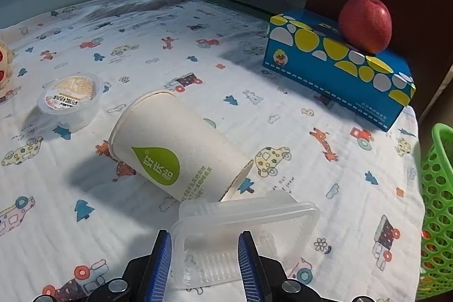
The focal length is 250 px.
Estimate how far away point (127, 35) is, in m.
0.381
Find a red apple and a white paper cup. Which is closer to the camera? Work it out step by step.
Red apple: at (365, 19), depth ≈ 22.3 cm
White paper cup: at (159, 136), depth ≈ 15.5 cm
Compare the depths: 15.5 < 22.3
Closer to the camera: white paper cup
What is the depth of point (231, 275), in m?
0.160
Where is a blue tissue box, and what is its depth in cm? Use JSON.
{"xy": [306, 46], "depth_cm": 28.8}
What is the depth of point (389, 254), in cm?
17.5
